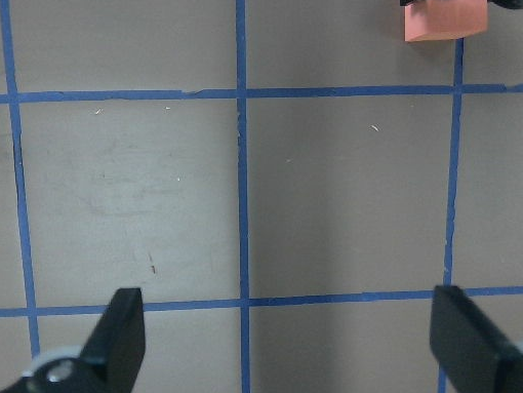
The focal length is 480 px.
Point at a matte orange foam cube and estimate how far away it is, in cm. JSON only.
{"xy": [461, 16], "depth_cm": 45.6}
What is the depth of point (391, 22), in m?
0.514
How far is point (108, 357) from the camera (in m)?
0.110
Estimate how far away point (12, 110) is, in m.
0.503
